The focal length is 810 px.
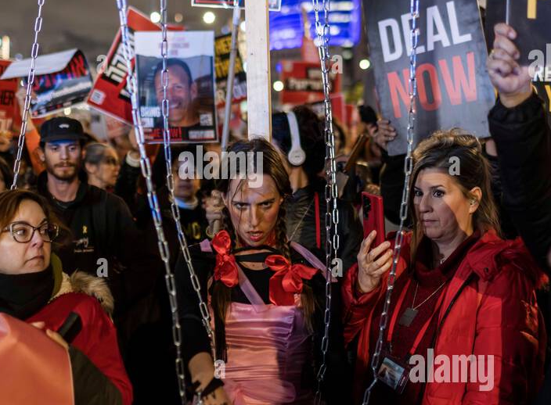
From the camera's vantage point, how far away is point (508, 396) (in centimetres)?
296

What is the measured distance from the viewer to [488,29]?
4.66 m

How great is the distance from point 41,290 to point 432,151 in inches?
65.2

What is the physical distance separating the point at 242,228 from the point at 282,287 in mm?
306

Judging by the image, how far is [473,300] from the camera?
3.05 metres

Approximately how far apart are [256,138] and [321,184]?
1.41m

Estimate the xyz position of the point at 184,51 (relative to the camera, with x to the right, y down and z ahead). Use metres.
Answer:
(-0.71, -1.18, 6.29)

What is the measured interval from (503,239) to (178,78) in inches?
144

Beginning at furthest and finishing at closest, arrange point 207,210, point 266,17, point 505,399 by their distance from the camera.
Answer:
point 207,210
point 266,17
point 505,399

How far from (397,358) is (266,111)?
1.35 metres

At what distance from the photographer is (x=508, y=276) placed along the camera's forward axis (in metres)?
3.05

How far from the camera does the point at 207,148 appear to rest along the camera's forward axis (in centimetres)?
728

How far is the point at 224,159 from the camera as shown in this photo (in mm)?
3517

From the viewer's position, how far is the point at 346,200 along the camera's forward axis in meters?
4.84

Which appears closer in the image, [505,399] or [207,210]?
[505,399]

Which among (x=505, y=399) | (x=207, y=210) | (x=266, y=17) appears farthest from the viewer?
(x=207, y=210)

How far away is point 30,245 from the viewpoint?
2.91 metres

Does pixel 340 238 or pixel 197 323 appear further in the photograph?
pixel 340 238

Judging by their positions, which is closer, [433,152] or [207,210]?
[433,152]

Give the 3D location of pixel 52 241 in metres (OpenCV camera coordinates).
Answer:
(-0.85, 0.15, 3.02)

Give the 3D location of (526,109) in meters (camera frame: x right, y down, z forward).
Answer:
(0.74, -0.28, 2.44)

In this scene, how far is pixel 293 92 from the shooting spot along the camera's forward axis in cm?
2231

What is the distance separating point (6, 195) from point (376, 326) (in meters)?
1.54
